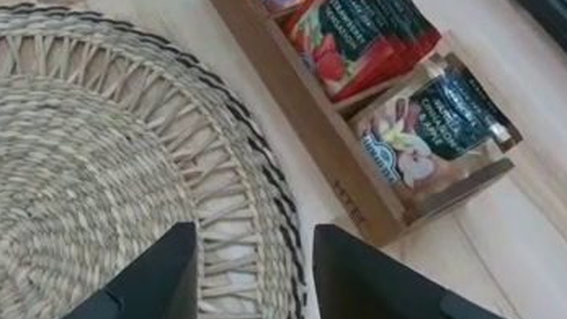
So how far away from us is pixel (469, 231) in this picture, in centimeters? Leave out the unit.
36.6
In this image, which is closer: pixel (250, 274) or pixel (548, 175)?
pixel (250, 274)
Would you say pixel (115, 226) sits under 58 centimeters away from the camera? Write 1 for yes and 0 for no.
1
